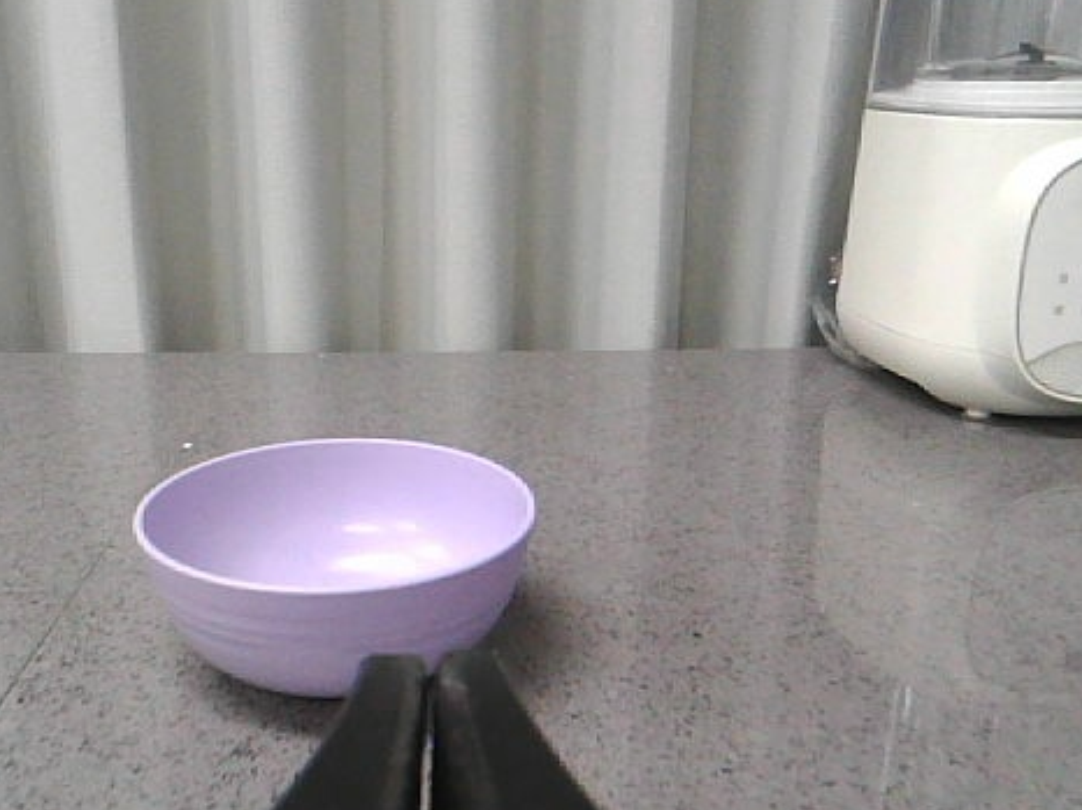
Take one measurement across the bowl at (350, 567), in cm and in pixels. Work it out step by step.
Physical size: about 11.3 cm
Edge pixels: (149, 567), (521, 567)
Size in pixels = 521 - 149 = 372 px
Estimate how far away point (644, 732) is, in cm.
35.7
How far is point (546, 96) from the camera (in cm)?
78.1
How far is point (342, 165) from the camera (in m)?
0.793
